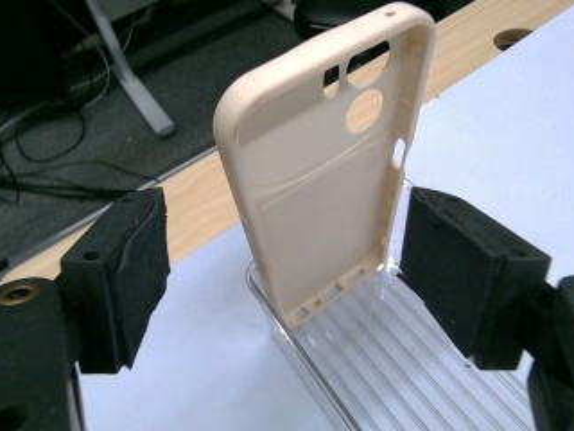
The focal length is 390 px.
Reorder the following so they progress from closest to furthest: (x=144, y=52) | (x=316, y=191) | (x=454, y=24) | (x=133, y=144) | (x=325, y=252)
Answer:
(x=316, y=191)
(x=325, y=252)
(x=454, y=24)
(x=133, y=144)
(x=144, y=52)

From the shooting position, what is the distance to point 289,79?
112 millimetres

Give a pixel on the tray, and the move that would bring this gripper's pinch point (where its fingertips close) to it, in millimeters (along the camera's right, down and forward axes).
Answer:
[402, 358], offset (63, 79, 114)

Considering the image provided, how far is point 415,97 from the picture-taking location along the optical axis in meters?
0.15

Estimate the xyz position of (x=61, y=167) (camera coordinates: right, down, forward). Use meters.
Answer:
(-0.763, -0.161, 1.266)

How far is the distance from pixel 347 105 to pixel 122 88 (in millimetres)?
1564

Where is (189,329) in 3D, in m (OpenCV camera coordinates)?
(-0.063, 0.073, 0.246)

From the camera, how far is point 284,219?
16.8cm

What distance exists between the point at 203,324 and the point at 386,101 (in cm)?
17.3

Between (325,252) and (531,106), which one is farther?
(531,106)

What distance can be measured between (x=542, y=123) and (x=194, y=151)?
1.07 m

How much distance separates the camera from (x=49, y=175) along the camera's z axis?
124.9 cm

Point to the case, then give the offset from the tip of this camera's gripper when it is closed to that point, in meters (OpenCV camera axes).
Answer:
[321,169], offset (0.012, -0.021, 0.050)

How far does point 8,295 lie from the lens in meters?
0.07

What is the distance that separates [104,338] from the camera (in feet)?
0.24

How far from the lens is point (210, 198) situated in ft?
1.09

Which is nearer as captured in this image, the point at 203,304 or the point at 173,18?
the point at 203,304

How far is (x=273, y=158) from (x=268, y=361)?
0.461ft

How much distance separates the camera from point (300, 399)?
21.7 centimetres
